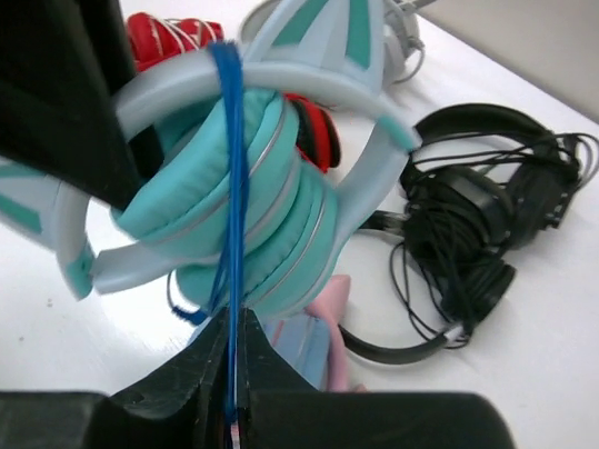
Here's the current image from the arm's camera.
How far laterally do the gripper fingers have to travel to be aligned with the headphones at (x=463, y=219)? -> 7.4 inches to the right
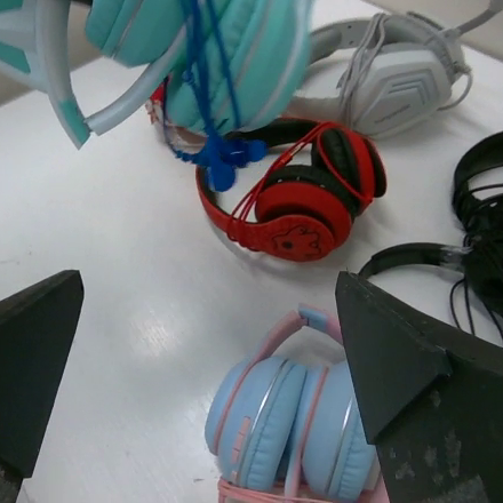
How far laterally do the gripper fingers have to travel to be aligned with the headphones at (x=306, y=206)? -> 2.9 inches to the right
